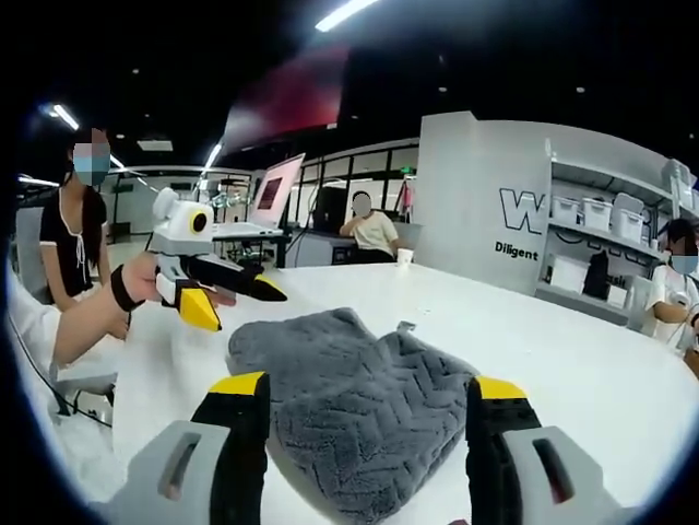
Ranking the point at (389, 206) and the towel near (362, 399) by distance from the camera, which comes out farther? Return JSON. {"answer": "point at (389, 206)"}
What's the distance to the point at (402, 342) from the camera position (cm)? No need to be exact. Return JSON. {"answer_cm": 21}
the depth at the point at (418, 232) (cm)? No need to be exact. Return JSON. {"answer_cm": 236}
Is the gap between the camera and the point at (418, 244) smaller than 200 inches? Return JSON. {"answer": true}
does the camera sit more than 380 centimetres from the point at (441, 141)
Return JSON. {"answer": false}
